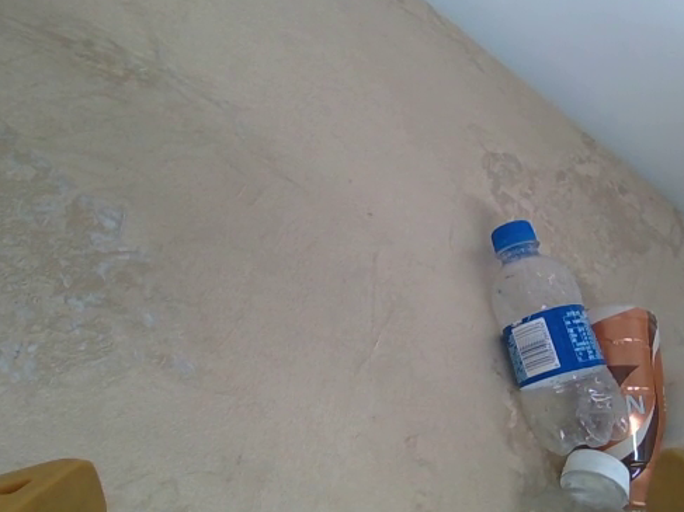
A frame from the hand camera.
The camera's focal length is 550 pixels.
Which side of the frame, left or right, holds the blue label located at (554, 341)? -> right
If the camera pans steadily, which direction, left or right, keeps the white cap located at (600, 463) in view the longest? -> right
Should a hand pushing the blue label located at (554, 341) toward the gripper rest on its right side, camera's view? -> yes
